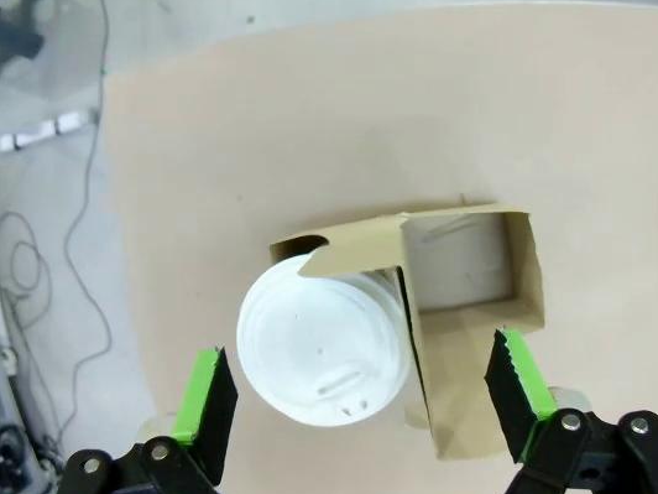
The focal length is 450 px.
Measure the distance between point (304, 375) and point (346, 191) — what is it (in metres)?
0.201

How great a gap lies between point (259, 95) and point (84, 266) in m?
1.297

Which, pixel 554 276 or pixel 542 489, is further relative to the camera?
pixel 554 276

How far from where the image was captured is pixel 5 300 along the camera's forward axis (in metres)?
1.468

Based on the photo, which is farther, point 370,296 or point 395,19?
point 395,19

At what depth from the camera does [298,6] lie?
1.231 meters

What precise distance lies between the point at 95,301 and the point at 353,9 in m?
1.267

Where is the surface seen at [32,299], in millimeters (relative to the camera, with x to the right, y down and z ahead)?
(-1126, 202, 1445)

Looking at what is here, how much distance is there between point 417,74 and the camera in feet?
1.187

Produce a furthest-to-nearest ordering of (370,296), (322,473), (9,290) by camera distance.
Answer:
(9,290) > (322,473) > (370,296)

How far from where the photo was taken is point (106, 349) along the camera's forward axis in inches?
55.83

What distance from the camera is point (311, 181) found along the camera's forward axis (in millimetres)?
383

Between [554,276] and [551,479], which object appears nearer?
[551,479]

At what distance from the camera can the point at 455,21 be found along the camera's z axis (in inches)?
13.85

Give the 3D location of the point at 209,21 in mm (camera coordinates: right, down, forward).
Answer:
(-382, -714, 1274)

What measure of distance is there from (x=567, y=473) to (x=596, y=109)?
37.4 cm

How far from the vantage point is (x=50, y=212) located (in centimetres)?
139.8

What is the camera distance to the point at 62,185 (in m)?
1.381

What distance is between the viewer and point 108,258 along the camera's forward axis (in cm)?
138.0

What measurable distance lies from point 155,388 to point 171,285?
0.114 meters

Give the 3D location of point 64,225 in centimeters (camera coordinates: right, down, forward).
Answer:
(-92.9, -7.0, 139.4)

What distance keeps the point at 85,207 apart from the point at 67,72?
20.19 inches

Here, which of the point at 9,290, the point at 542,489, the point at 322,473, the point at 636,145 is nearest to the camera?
the point at 542,489
